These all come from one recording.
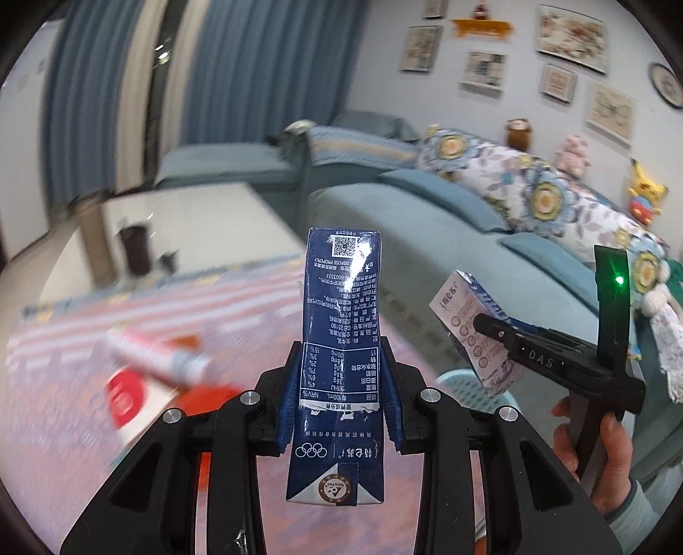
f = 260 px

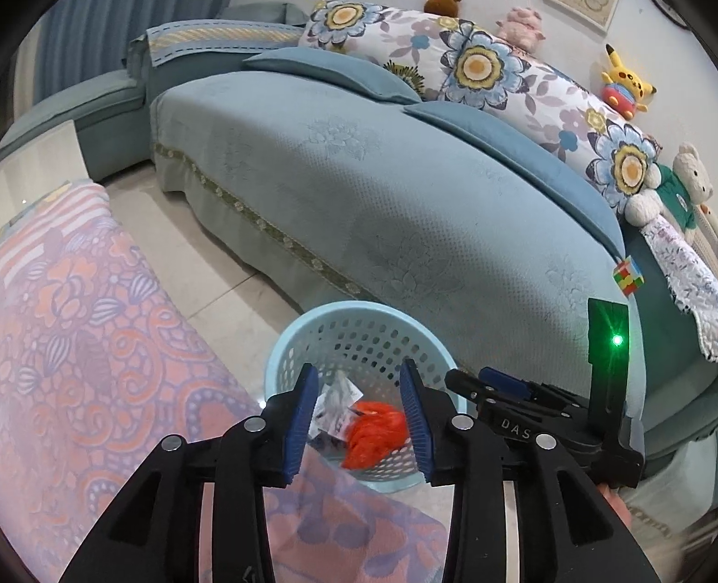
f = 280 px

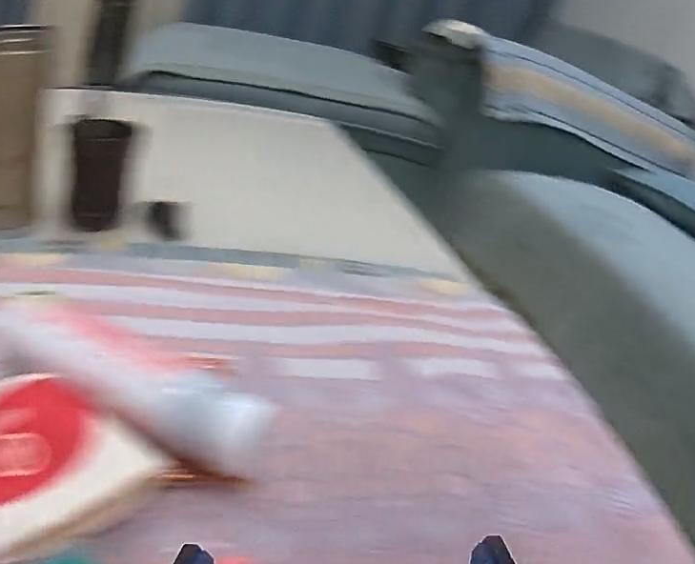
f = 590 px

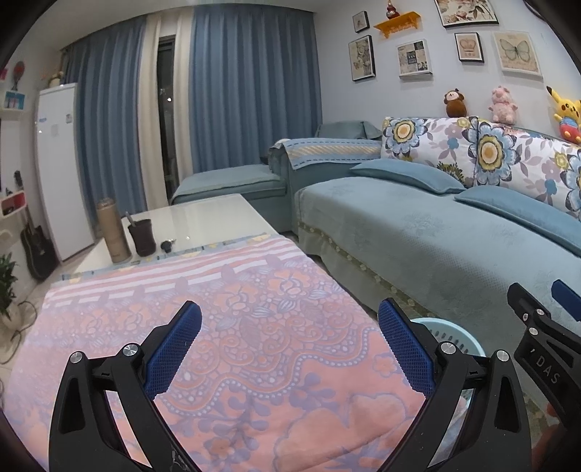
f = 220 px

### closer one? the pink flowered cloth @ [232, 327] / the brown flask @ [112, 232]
The pink flowered cloth.

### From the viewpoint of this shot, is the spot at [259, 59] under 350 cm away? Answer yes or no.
Yes.

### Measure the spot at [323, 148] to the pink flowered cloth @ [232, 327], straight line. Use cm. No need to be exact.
115 cm.

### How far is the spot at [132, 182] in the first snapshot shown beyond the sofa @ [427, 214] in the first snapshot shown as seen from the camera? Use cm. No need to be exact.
54 cm.

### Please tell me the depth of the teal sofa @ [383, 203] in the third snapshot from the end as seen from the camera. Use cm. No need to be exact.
39 cm.

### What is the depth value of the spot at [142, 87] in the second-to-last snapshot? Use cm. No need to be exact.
111 cm.

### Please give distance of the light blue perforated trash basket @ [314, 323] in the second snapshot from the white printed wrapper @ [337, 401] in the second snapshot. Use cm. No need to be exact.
15 cm.

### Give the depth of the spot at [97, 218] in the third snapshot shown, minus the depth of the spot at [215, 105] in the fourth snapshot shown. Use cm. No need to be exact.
-140 cm.

